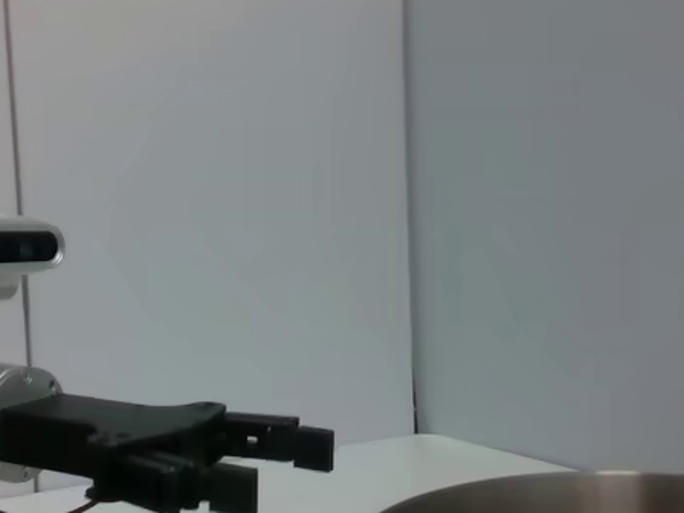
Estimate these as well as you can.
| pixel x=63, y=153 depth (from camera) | 81.7 centimeters |
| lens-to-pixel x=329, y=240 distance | 96.2 centimeters |
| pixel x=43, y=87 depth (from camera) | 80.7 centimeters |
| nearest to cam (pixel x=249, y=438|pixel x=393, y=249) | Pixel x=249, y=438 |
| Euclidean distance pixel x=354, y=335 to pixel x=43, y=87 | 39.8 centimeters |
